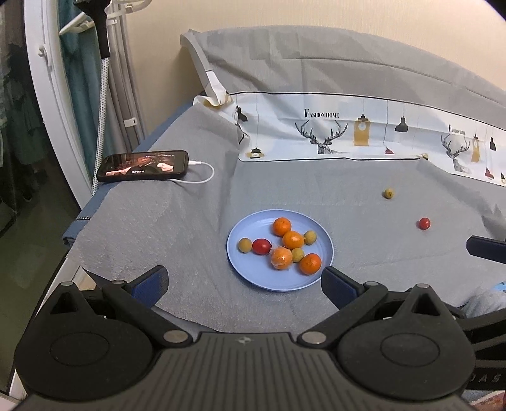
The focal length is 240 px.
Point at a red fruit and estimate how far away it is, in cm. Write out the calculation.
Position in the image: (261, 246)
Edge pixels: (252, 246), (271, 246)
Size in pixels = 271 − 252 = 19 px
Real size ≈ 3.6 cm
Depth = focal length × real size ÷ size in pixels = 240 × 3.6 ÷ 19 = 45.5 cm
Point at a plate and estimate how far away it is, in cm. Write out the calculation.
Position in the image: (255, 267)
Edge pixels: (227, 250), (333, 250)
Size in pixels = 333 − 227 = 106 px
Real size ≈ 19.9 cm
Depth = focal length × real size ÷ size in pixels = 240 × 19.9 ÷ 106 = 45.1 cm
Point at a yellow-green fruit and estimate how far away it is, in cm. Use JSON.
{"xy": [245, 244], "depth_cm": 43.4}
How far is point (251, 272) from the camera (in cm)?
40.5
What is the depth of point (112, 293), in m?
0.080
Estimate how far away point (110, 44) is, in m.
0.532
